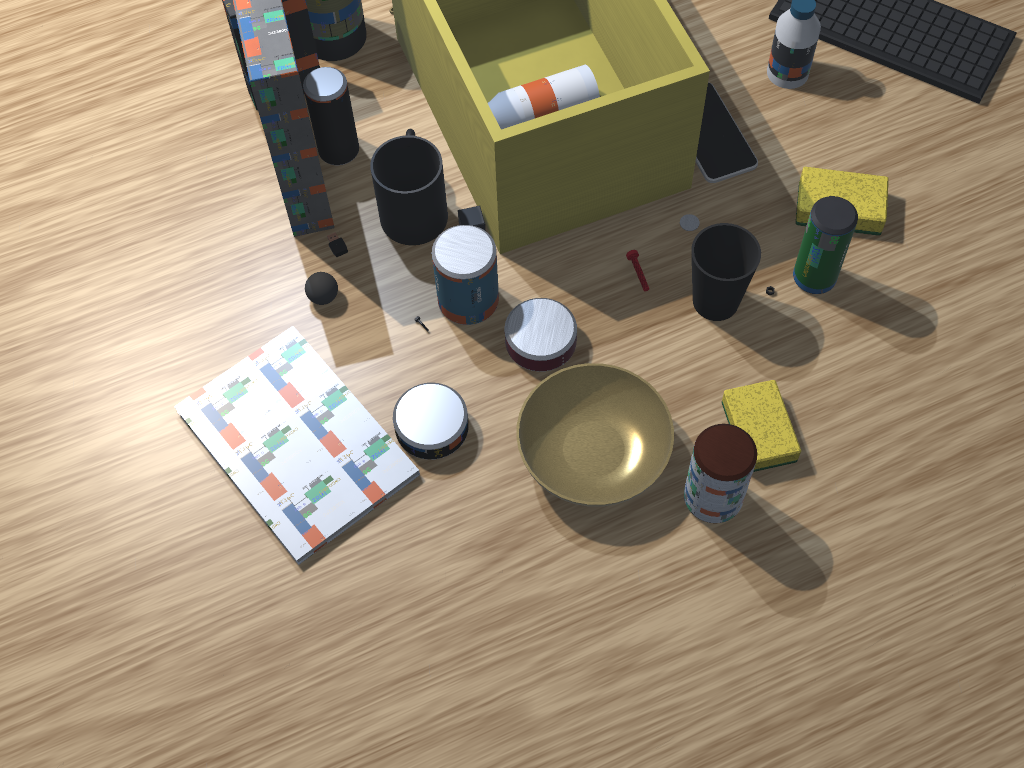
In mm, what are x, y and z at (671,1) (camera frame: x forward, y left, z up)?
(1878, -219, 525)

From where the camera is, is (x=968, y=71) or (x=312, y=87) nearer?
(x=312, y=87)

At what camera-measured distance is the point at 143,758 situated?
4.605 ft

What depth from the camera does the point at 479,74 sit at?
5.970ft

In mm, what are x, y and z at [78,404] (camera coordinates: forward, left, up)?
(1600, 507, -24)

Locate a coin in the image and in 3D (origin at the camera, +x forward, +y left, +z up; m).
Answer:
(689, 222), at (1.701, -0.221, 0.201)

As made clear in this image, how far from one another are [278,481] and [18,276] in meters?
0.450

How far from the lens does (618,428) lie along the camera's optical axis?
1.566 metres

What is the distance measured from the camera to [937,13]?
72.41 inches

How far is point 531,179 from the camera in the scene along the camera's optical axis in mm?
1579

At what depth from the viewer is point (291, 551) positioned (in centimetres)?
149.2

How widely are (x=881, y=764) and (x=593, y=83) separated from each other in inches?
34.95

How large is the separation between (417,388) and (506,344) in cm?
12.2

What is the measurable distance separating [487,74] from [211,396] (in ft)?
1.902

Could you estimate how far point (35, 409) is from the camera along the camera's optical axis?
1598 mm

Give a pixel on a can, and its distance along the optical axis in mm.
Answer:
(430, 421), 1541 mm

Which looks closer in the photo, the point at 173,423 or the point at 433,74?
the point at 173,423

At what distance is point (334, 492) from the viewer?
1.525 meters

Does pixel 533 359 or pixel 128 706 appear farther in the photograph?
pixel 533 359
